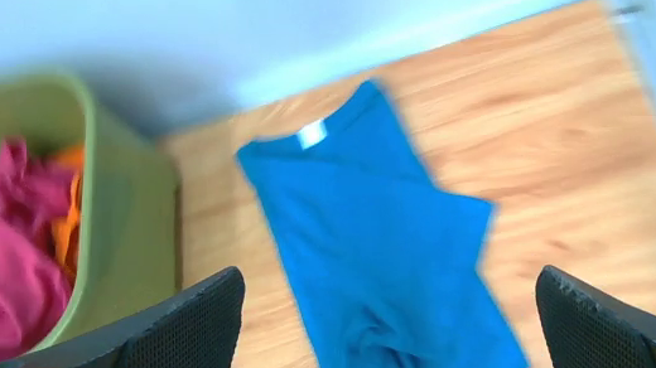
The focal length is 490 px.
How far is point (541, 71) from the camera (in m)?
0.54
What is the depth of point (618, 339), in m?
0.10
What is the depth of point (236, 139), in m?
0.60
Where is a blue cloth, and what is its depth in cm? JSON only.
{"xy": [423, 366], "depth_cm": 47.4}
